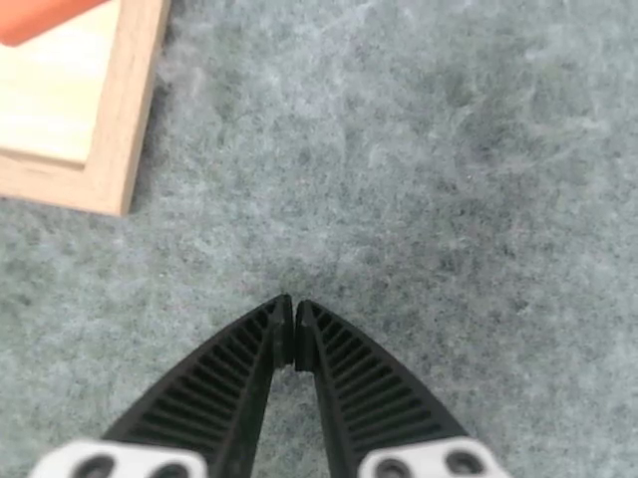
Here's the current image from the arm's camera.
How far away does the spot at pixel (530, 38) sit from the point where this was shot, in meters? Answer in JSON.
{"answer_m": 0.153}
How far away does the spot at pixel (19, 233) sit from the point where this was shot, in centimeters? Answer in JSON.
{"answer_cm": 12.6}
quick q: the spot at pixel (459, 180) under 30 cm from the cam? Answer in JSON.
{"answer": true}
